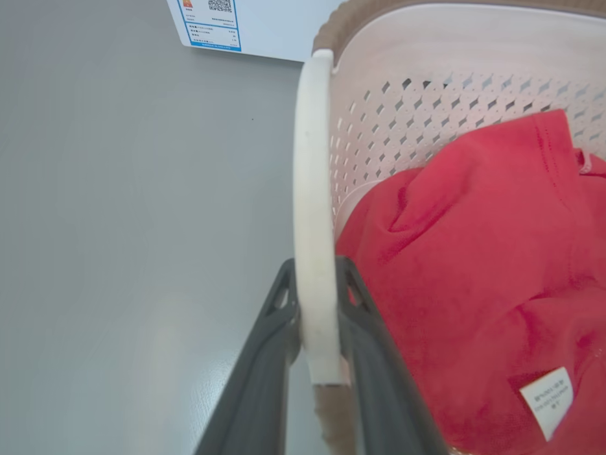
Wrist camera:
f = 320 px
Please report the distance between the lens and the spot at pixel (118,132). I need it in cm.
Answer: 46.5 cm.
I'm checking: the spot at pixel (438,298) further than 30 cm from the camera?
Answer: Nope.
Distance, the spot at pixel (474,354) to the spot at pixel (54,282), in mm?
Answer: 448 mm.
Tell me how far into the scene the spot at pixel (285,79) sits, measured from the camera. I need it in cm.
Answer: 49.5 cm.
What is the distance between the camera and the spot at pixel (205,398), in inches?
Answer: 14.1 in.
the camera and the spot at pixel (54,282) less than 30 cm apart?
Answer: Nope.
